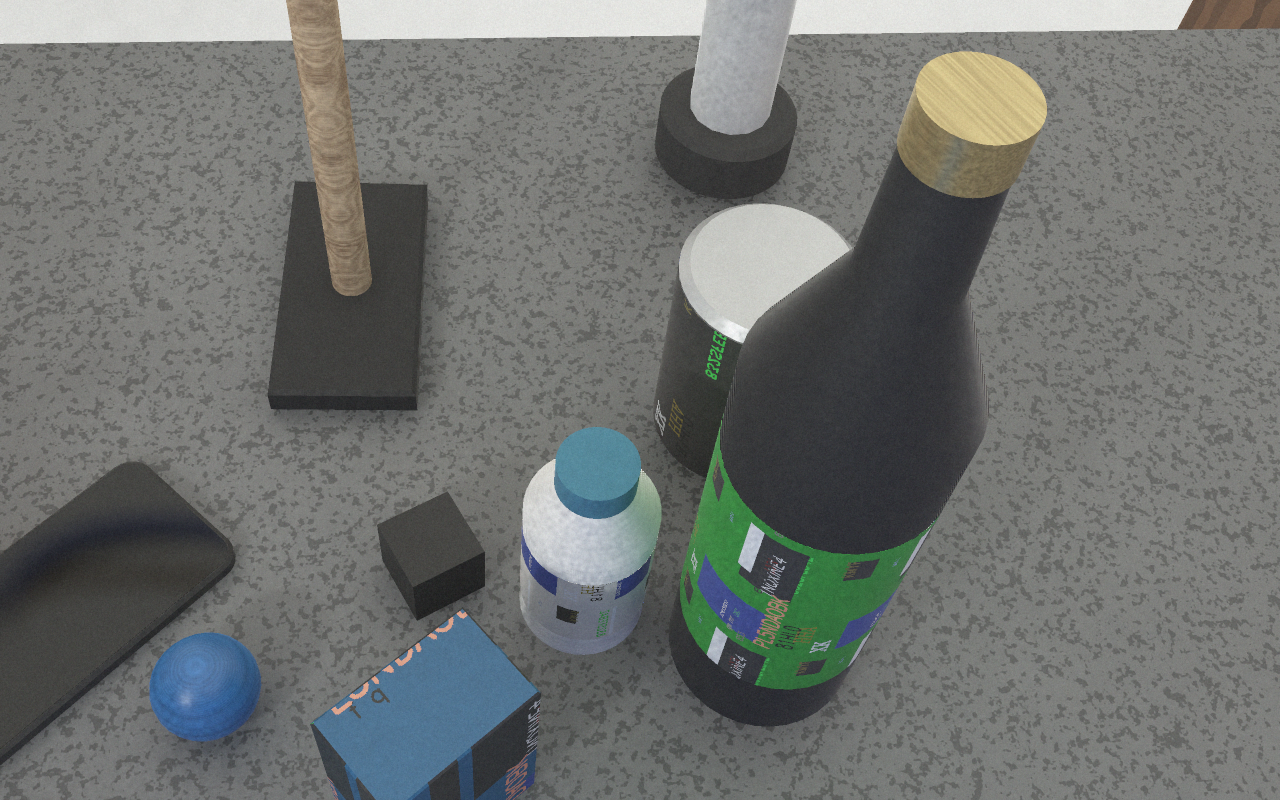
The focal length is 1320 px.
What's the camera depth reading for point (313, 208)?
0.633 meters

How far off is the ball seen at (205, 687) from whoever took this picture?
0.475 meters

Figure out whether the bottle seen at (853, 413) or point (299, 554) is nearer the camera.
The bottle seen at (853, 413)

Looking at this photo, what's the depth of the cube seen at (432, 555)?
0.519 meters

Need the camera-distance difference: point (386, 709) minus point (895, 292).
0.084 meters

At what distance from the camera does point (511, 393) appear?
0.603 meters

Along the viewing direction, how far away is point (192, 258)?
0.629 meters

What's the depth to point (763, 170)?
0.665 meters

